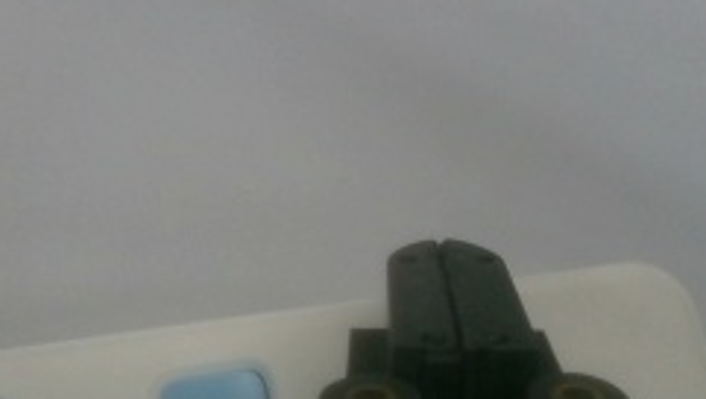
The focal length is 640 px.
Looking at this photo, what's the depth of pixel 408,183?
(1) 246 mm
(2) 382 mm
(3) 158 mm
3
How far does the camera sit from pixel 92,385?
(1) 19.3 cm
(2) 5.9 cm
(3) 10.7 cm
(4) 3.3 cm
3
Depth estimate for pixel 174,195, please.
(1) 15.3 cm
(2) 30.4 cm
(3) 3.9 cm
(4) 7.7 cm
1
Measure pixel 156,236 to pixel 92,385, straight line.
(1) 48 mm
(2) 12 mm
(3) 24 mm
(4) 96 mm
1
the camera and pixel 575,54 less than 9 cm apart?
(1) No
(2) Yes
1
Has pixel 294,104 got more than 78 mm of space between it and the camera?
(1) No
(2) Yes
2
